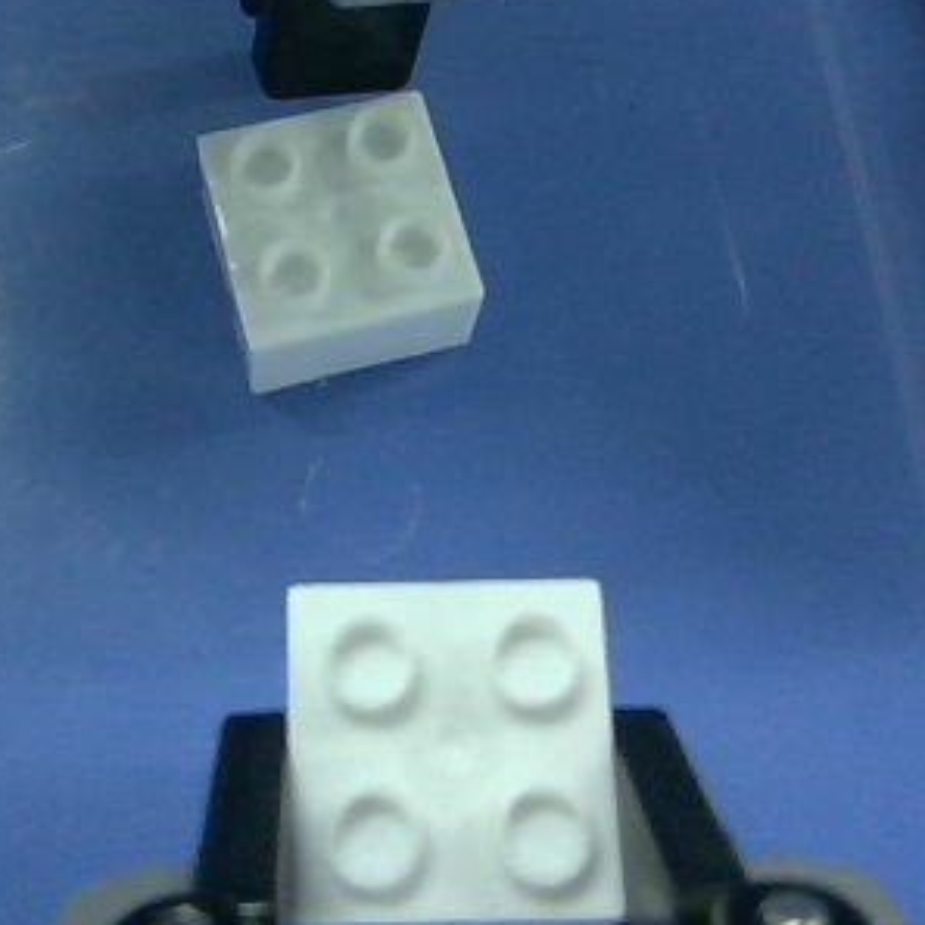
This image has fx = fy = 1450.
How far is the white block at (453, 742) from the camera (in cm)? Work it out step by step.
Real size ≈ 3.1 cm
Endpoints: (451, 585), (457, 921)
Apparent size = √((457 − 451)² + (921 − 585)²) = 336 px
Distance from the camera = focal length × real size / apparent size = 1450 × 3.1 / 336 = 13.4 cm
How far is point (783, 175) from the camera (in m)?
0.218
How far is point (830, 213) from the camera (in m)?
0.216
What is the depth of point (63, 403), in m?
0.202
